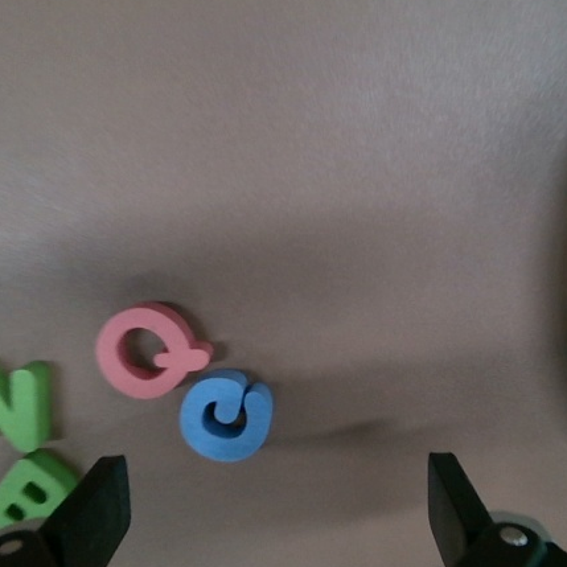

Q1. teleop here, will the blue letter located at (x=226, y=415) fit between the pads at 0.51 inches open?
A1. no

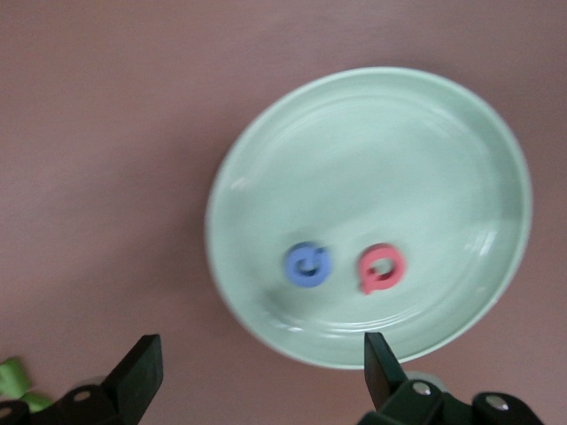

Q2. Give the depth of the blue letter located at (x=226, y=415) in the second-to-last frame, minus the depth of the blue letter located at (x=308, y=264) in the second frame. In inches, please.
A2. -2.2 inches

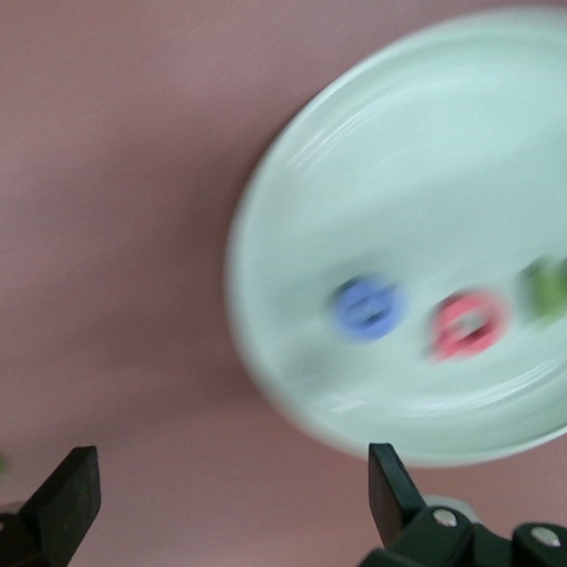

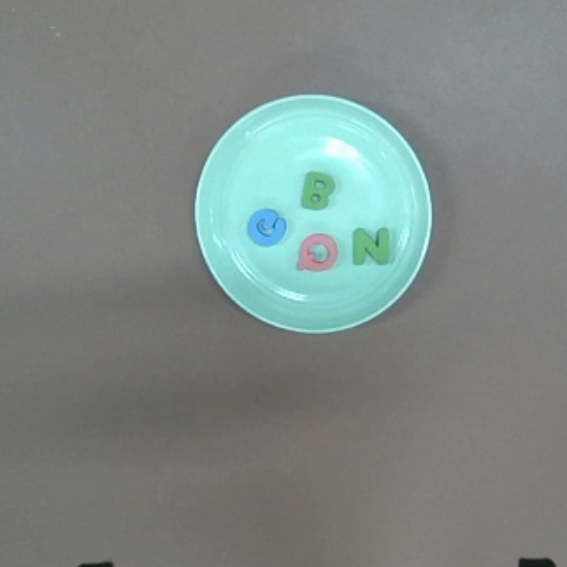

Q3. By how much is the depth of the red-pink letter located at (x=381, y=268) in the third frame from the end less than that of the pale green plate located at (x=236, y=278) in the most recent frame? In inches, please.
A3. 13.8 inches

